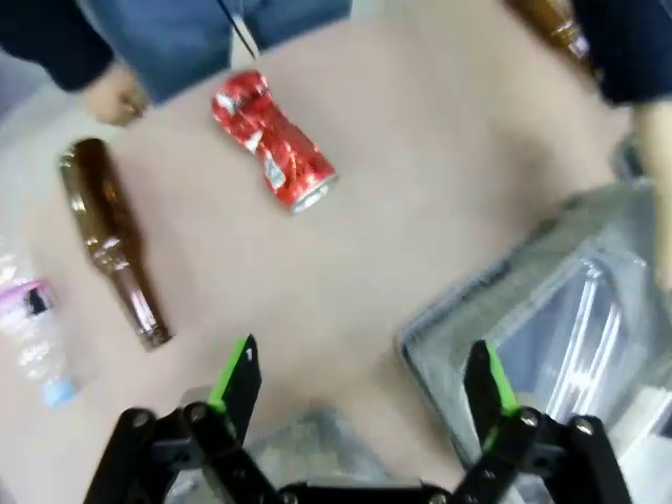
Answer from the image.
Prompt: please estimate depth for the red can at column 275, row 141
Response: Roughly 0.307 m

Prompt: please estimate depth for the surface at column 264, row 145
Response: Roughly 0.308 m

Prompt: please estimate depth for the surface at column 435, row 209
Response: Roughly 0.360 m

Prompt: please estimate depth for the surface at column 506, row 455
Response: Roughly 0.078 m

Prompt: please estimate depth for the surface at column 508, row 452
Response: Roughly 0.079 m

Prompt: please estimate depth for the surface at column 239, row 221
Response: Roughly 0.312 m

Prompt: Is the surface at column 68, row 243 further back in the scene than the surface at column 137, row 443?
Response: Yes

